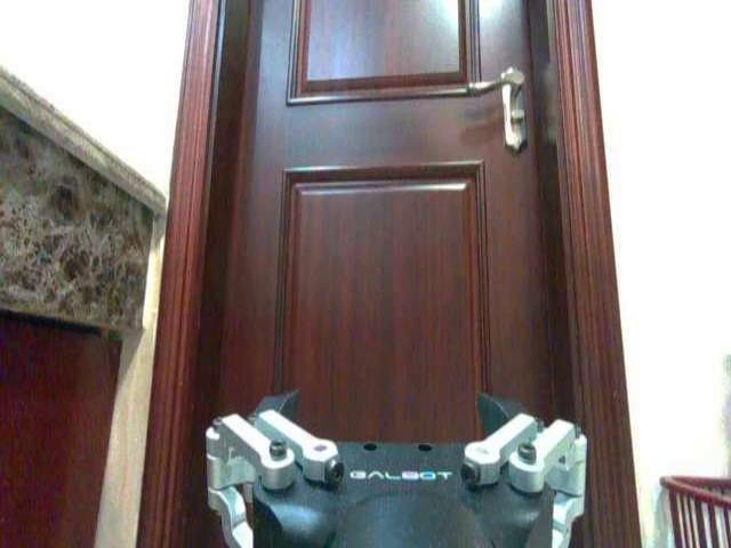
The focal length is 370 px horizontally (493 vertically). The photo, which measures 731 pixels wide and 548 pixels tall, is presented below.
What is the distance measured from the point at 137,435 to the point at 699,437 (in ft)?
2.992

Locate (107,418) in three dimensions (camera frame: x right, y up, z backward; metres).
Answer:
(-0.463, -0.184, -0.656)

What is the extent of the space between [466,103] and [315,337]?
49.5 centimetres

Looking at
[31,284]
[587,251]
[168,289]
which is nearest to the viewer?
[31,284]

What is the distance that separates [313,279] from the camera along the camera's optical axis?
0.781m

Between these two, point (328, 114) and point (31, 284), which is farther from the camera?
point (328, 114)

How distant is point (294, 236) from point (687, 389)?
0.719 m

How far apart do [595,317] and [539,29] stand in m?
0.450

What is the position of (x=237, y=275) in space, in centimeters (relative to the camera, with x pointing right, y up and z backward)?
(-28.6, 0.5, -80.2)

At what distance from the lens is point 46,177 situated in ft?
1.712

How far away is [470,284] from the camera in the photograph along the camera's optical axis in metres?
0.739

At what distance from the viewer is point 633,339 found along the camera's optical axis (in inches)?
23.42

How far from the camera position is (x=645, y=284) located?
60.5 cm

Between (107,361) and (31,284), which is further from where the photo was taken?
(107,361)

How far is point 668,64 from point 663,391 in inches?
16.82

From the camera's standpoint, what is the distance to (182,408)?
654 millimetres

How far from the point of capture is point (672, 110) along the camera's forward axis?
64.3 centimetres

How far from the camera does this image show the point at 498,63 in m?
0.812

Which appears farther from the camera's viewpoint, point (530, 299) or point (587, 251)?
point (530, 299)

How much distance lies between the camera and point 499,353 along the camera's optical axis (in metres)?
0.708

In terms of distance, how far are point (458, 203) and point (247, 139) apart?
49.3 centimetres

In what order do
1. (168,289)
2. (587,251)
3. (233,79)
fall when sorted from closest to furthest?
(587,251)
(168,289)
(233,79)

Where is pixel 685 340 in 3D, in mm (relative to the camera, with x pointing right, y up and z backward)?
(496, -73, -585)
